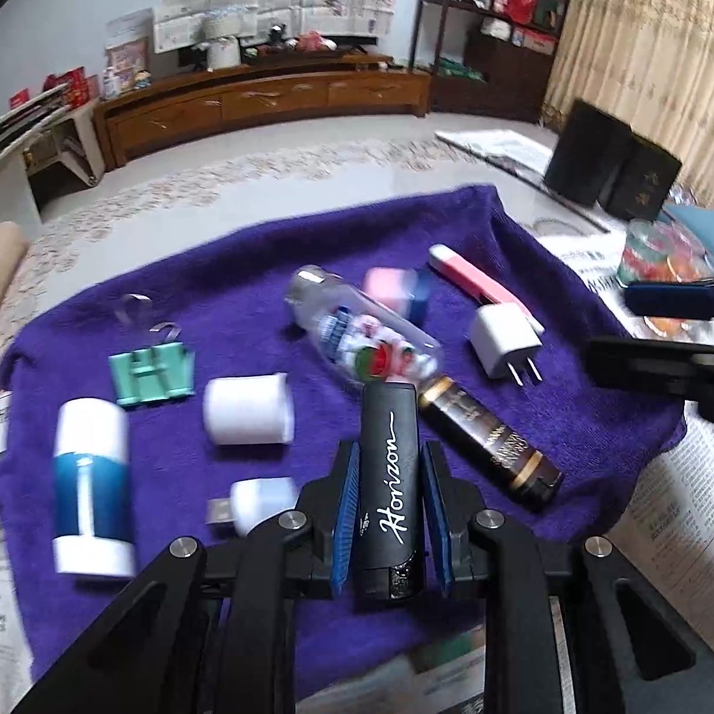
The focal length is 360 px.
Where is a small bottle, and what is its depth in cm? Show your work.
Position in the image: (363, 338)
Endpoints: (336, 370), (378, 304)
Size in the image = √((378 - 336)² + (370 - 304)²) = 78 px
Actual size ≈ 3.4 cm
Distance = focal length × actual size / size in the image = 360 × 3.4 / 78 = 15.7 cm
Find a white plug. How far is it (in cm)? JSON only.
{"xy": [503, 338], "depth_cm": 16.3}
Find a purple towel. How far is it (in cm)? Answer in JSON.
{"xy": [224, 288], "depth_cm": 19.0}
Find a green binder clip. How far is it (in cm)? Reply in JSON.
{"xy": [159, 372], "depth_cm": 14.6}
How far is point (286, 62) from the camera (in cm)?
123.6
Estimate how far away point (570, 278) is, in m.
0.192
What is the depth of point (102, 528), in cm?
8.9
